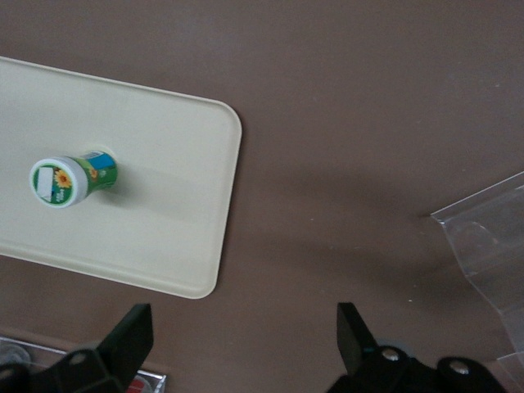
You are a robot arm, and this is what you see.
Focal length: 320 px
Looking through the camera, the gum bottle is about 0.327 metres away.
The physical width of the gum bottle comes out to 0.049 metres.
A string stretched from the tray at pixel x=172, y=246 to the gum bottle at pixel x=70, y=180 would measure 0.151 metres.
